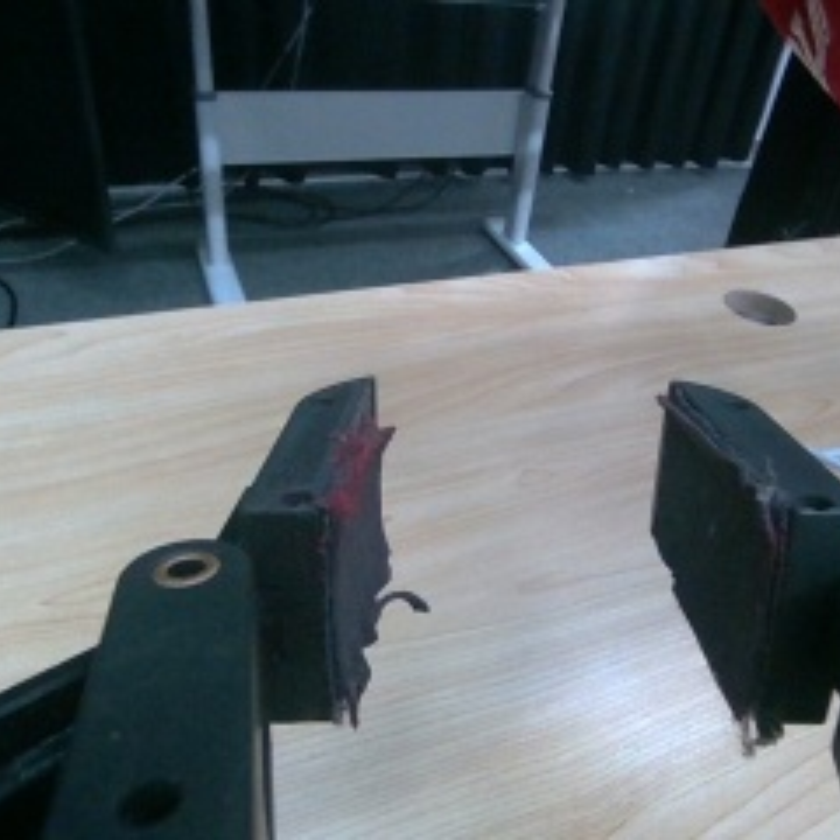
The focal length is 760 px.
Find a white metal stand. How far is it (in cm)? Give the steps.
Position in the image: (264, 127)
Endpoints: (201, 152), (540, 152)
Size in the image = 540 - 201 = 339 px
Real size ≈ 74.7 cm
Distance = focal length * real size / size in the image = 760 * 74.7 / 339 = 167.5 cm
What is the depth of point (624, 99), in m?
2.328
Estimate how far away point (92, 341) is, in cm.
40.1
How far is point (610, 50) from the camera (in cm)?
219.3
